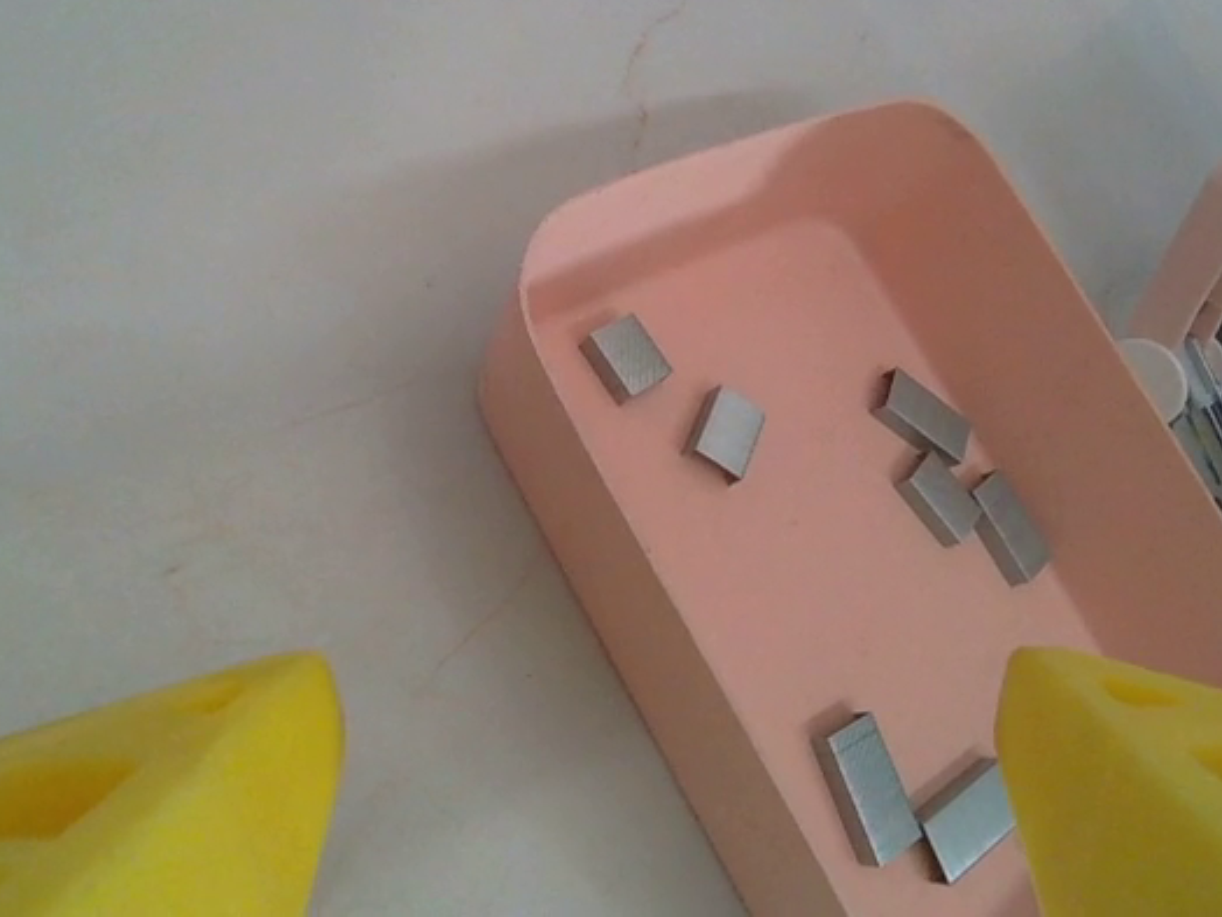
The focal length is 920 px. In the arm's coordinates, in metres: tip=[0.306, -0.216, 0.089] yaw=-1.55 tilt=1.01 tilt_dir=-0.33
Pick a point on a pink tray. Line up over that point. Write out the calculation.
Pink tray: pixel (796, 262)
Where the gripper would land: (455, 746)
Error right in the image ≈ 0.075 m
Error up in the image ≈ 0.114 m
Image right, in the arm's axes = (cos(yaw), sin(yaw)) = (cos(-1.55), sin(-1.55)) = (0.021, -1.000)
Image up, in the arm's axes = (-sin(yaw), cos(yaw)) = (1.000, 0.021)
Move = error right × image right + error up × image up = 0.075 × (0.021, -1.000) + 0.114 × (1.000, 0.021) = (0.116, -0.073) m
Goal = tip + move = (0.306, -0.216) + (0.116, -0.073) = (0.422, -0.289) m
Length of the move = √(0.116² + (-0.073)²) = 0.137 m
Lined up to begin with (within 0.02 m)? 0.137 ≥ 0.02, so no
